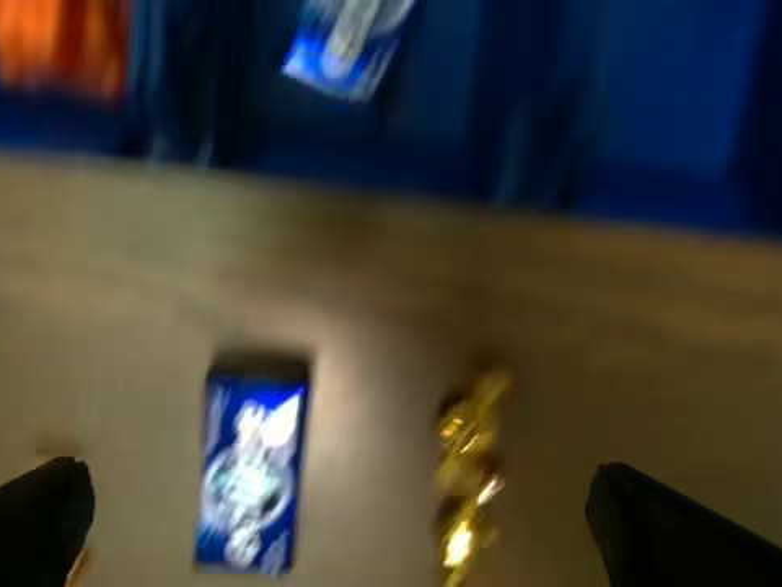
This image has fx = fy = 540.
Measured only along the gripper's pointing direction, how far away from the fingertips is the dark blue mint box at (256, 406)?
approximately 2.8in
What's the horizontal offset of the dark blue mint box at (256, 406) from the tool tip in this view?
left: 1.3in
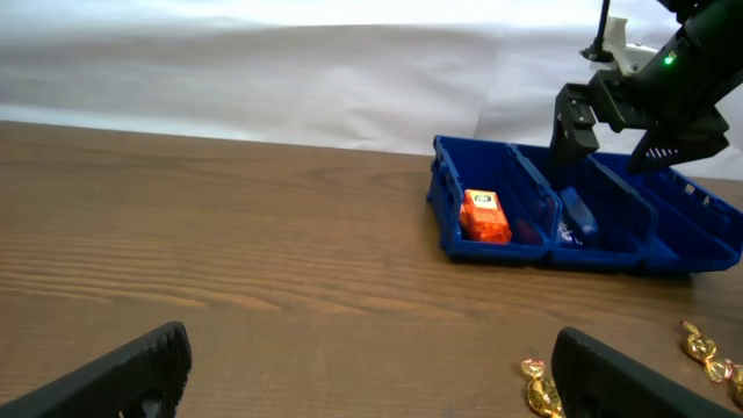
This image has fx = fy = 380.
Measured only along the gripper's pointing direction, how far away from the fingertips is the orange candy at (483, 221)?
approximately 10.9in
What's the horizontal offset of the orange candy at (483, 221) from the tool tip in this view?
right: 4.2in
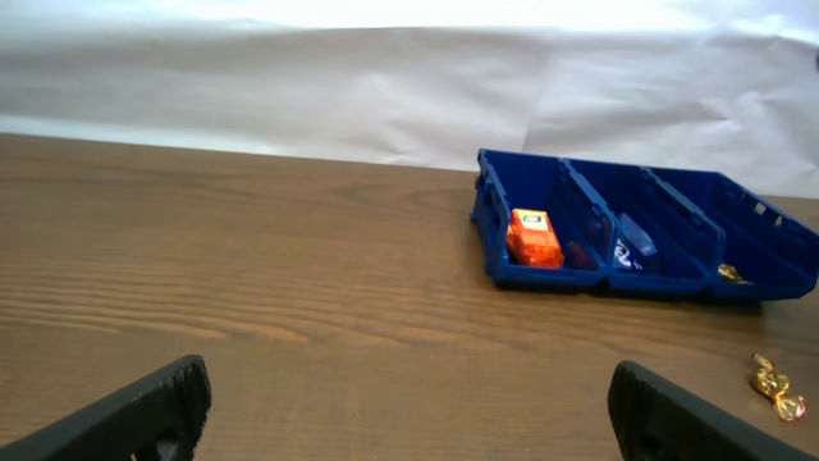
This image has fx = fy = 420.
Measured only along the gripper's pointing direction, how far away from the fingertips is the gold candy at (769, 382)?
approximately 7.0in
What's the horizontal offset of the gold candy at (769, 382) from the tool tip in this view?
right: 10.7in
